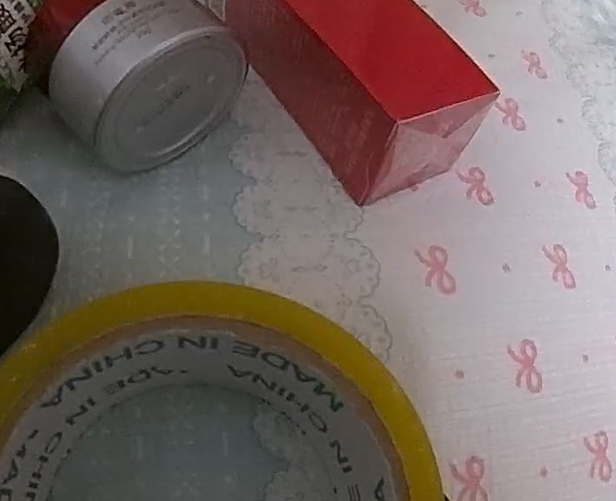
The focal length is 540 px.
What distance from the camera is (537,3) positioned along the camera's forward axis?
0.211 meters

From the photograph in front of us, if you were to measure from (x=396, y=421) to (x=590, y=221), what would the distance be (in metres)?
0.110

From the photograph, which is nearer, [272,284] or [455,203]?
[272,284]

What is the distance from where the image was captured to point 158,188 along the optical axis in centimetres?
13.7

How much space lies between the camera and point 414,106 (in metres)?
0.119

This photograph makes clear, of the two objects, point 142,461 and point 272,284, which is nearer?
point 142,461

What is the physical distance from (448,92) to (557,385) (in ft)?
0.265

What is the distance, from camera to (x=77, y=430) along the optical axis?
0.100 m

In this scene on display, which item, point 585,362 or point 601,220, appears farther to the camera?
point 601,220

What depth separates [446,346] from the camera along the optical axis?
133 mm

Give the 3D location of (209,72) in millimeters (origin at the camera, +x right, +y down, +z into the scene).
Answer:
(-22, -45, 127)

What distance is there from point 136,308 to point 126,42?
0.200 feet

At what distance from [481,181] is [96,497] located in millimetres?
137

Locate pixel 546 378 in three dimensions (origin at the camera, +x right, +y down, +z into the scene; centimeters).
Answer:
(6.7, 3.1, 13.4)

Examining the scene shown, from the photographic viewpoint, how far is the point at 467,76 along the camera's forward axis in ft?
0.419

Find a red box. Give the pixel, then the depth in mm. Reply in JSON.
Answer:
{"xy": [345, 51], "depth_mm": 124}

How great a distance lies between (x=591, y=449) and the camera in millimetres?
128

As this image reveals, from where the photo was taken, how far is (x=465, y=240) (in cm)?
14.8
